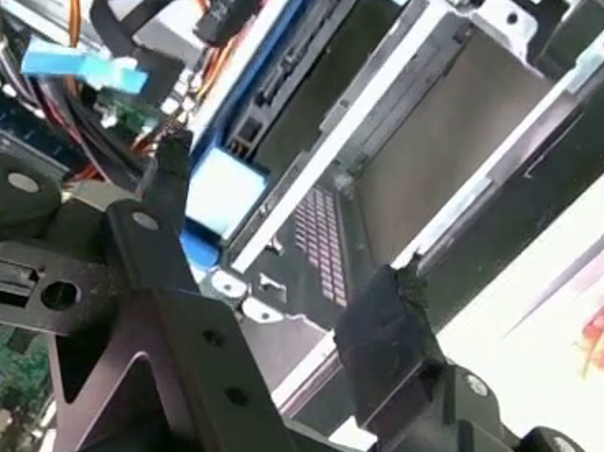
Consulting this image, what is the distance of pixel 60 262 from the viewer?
94 millimetres

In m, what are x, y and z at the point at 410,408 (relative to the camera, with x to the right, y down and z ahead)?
(0.019, 0.033, 0.118)

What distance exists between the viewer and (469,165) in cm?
25.6

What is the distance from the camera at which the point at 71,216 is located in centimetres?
10.4

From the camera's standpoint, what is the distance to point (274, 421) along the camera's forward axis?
0.251ft

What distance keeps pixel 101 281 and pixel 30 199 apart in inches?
0.65

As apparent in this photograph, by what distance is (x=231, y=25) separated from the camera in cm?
16.3

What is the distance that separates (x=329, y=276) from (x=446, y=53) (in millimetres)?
142

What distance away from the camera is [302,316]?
0.240m

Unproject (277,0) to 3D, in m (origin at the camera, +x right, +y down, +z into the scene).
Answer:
(-0.008, -0.066, 0.199)

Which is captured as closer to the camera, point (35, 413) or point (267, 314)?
point (267, 314)

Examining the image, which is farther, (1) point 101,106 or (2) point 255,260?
(1) point 101,106

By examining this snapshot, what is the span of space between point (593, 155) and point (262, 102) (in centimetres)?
9.7

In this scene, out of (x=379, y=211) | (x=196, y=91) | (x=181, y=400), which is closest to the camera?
(x=181, y=400)

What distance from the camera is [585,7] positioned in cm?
18.2

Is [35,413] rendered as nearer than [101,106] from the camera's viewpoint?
No

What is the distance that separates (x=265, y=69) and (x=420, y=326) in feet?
0.351

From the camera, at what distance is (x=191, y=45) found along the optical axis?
0.348m

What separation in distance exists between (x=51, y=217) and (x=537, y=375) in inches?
16.61

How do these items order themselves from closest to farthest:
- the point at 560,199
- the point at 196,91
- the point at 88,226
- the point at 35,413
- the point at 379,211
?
1. the point at 88,226
2. the point at 560,199
3. the point at 196,91
4. the point at 379,211
5. the point at 35,413

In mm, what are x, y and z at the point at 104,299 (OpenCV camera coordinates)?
(-31, 12, 100)

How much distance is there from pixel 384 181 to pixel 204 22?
0.624ft

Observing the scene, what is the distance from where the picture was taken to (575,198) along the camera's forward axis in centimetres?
20.1
